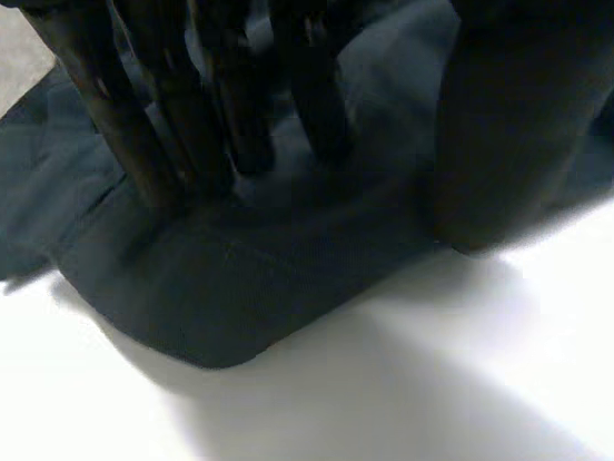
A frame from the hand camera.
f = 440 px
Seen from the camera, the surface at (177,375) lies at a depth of 14.9 cm.
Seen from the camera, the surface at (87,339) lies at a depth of 16.8 cm.
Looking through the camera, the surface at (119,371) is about 15.3 cm away.
